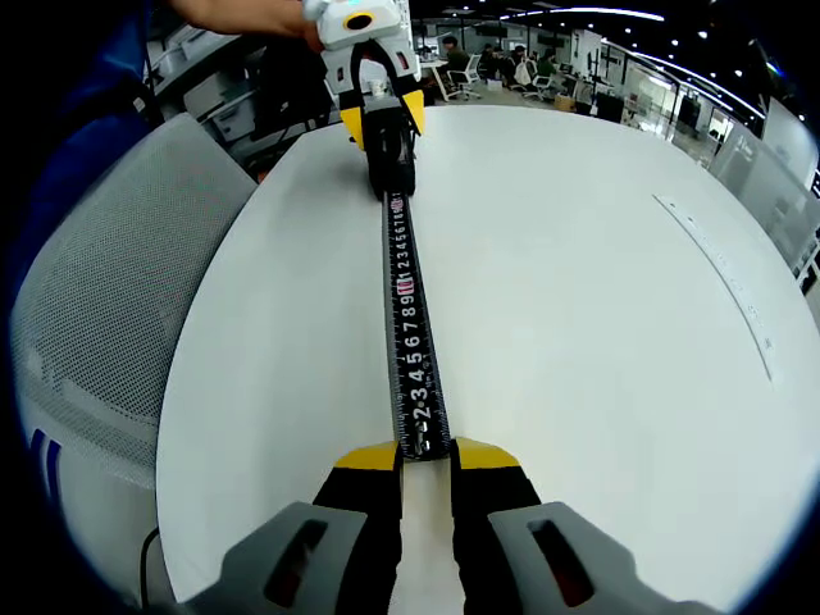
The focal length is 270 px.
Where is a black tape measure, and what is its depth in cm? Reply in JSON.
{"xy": [419, 415], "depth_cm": 11.9}
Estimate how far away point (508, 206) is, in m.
0.23
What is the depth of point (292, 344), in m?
0.17
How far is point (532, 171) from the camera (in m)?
0.28
